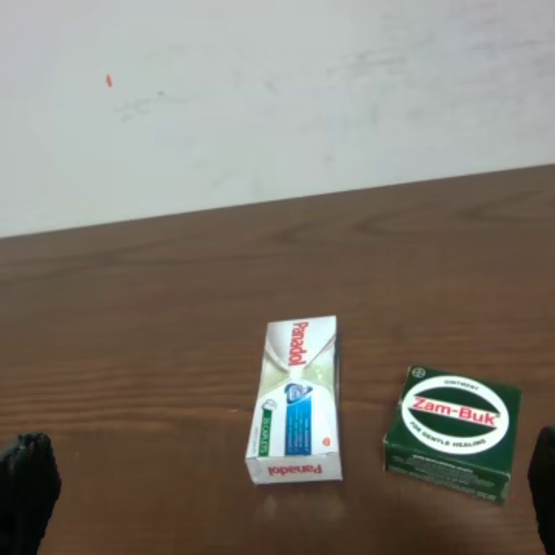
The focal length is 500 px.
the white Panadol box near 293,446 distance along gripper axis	0.131 m
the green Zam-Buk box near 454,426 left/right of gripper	right
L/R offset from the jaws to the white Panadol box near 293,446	0.008 m right
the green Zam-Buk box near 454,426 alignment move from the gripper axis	0.093 m right / 0.114 m down
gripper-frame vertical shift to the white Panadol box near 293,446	0.127 m down
